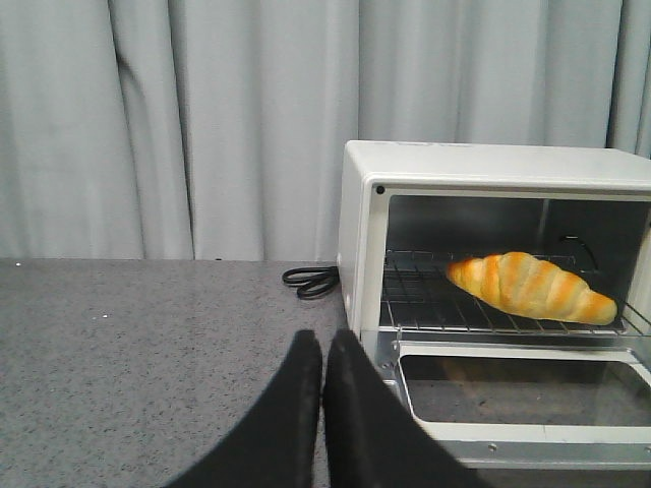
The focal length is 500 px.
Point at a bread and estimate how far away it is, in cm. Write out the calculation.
Location: (523, 285)
Opposite edges: (523, 315), (541, 260)
Size in pixels = √((541 − 523)² + (315 − 260)²) = 58 px
Real size ≈ 5.6 cm
Distance = focal length × real size / size in pixels = 500 × 5.6 / 58 = 48.3 cm
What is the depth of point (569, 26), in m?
0.717
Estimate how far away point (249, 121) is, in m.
0.697
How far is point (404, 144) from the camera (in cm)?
60.9
